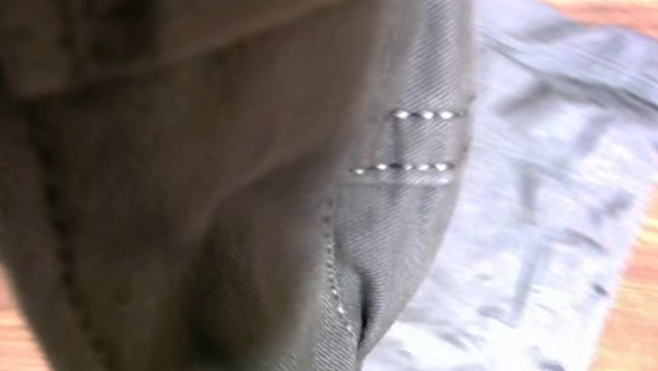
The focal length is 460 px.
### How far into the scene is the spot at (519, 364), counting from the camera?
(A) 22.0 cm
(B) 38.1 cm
(B) 38.1 cm

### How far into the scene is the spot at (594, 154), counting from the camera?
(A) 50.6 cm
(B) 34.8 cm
(B) 34.8 cm

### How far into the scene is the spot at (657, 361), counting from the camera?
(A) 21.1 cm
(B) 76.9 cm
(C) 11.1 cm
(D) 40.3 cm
(D) 40.3 cm

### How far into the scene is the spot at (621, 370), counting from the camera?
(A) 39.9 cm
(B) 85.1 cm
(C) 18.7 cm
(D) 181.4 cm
(A) 39.9 cm

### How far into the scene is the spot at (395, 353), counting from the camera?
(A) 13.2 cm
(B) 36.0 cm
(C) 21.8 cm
(B) 36.0 cm

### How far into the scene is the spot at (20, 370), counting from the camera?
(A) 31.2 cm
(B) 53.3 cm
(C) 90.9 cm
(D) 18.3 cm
(A) 31.2 cm

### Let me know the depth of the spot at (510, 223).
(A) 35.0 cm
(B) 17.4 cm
(A) 35.0 cm

